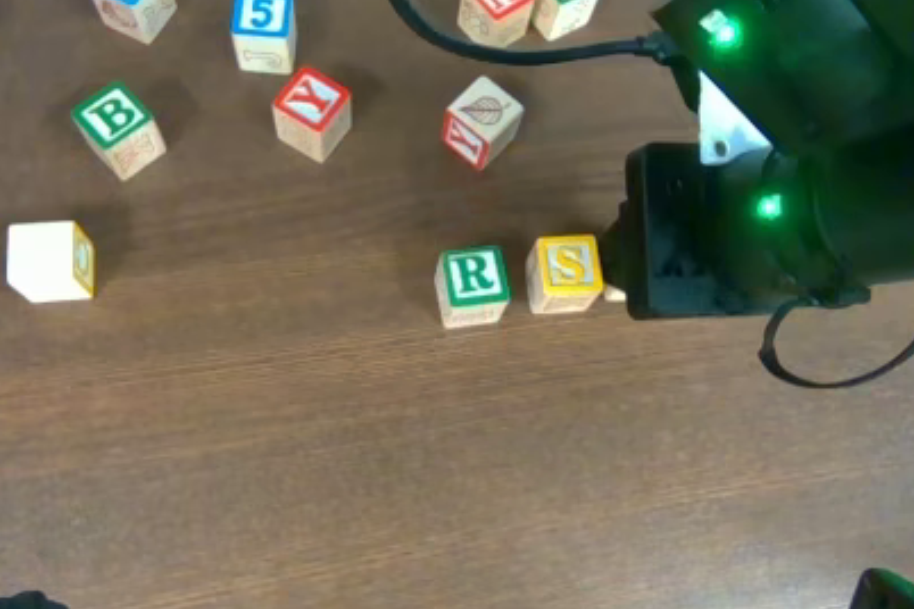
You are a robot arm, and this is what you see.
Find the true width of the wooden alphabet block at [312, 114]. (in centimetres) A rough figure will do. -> approximately 4cm
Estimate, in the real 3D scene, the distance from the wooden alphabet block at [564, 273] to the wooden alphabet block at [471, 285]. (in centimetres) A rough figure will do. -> approximately 5cm
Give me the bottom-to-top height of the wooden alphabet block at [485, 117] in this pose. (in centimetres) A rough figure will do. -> approximately 3cm
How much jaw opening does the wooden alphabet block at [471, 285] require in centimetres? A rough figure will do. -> approximately 3cm
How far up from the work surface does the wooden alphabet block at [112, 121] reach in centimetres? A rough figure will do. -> approximately 3cm
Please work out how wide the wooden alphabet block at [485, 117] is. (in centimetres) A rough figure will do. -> approximately 4cm
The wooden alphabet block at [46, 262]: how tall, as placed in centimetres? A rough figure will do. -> approximately 3cm
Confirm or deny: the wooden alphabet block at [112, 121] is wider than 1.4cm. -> yes
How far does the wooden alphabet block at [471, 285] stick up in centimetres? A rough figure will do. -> approximately 3cm
